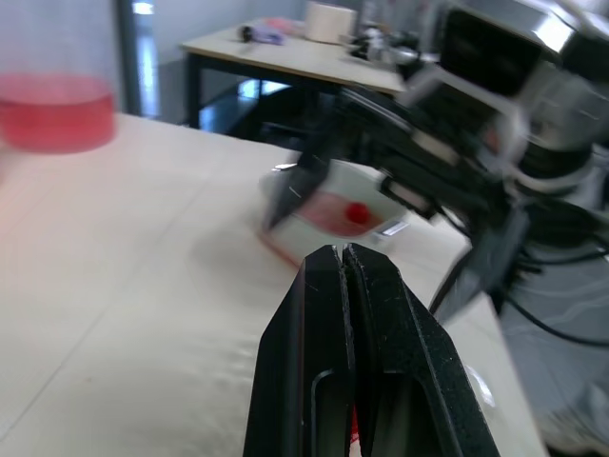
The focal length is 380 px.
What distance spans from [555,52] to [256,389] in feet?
0.569

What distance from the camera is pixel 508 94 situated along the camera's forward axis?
0.538 feet

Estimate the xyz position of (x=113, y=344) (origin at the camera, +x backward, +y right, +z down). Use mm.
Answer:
(-309, -159, 92)

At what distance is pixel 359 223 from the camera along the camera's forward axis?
470 millimetres

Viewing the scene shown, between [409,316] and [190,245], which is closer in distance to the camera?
[409,316]

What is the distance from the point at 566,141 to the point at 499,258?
0.605ft

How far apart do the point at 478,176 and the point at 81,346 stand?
1.031ft

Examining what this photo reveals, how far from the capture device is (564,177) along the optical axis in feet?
0.996

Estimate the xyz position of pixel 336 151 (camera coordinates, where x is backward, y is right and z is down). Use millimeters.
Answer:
(-190, 15, -41)

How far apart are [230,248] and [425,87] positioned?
1.017 feet

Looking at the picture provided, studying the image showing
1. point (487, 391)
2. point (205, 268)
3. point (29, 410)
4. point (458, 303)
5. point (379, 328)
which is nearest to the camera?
point (379, 328)

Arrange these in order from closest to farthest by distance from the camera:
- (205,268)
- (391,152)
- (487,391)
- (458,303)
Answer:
(458,303) → (391,152) → (487,391) → (205,268)

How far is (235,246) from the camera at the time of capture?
441 millimetres

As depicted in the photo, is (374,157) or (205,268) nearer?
(374,157)

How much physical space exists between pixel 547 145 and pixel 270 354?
0.308 meters

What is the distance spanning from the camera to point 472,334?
39.2 cm

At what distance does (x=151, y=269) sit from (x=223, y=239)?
91mm

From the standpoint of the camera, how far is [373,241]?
0.396 meters

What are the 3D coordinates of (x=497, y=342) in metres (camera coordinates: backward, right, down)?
(-0.390, 0.199, 0.115)

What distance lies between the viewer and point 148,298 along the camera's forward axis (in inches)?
13.98

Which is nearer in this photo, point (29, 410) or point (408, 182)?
point (408, 182)

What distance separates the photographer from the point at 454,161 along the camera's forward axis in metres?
0.171

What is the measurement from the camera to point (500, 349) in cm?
38.3
